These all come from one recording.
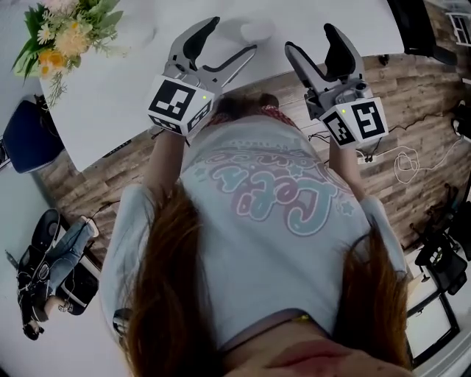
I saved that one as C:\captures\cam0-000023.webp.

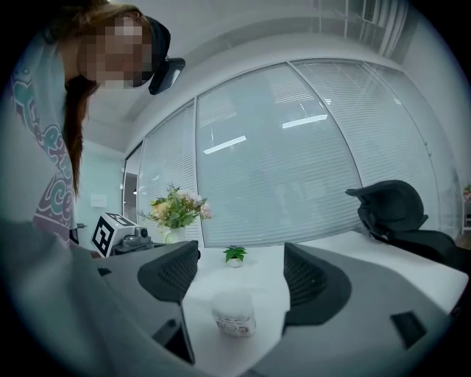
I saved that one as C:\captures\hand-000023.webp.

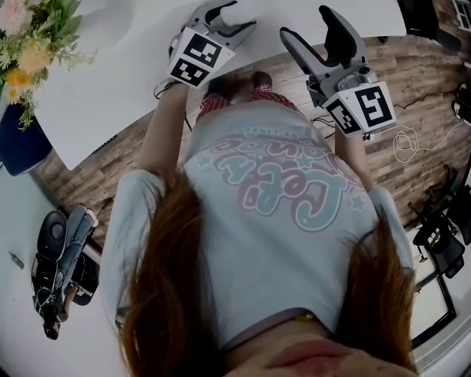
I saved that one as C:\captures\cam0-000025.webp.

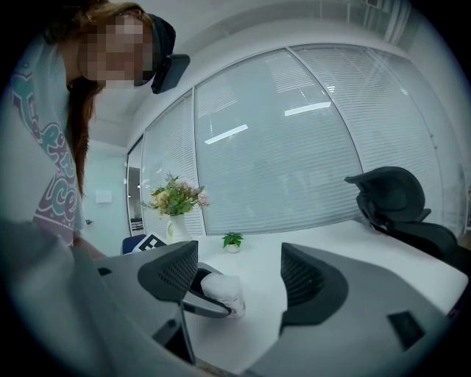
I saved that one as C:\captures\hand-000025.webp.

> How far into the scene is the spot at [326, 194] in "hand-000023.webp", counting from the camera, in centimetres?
52.1 centimeters
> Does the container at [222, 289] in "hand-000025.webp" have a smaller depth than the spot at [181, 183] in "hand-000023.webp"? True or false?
true
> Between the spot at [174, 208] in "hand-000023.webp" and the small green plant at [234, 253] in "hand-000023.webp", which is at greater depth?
the small green plant at [234, 253] in "hand-000023.webp"
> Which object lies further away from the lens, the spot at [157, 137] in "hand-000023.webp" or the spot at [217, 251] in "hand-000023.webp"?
the spot at [157, 137] in "hand-000023.webp"
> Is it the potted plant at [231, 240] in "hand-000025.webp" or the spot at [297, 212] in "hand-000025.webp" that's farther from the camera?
the spot at [297, 212] in "hand-000025.webp"
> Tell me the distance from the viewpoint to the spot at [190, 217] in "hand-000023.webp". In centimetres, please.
36.3 centimeters
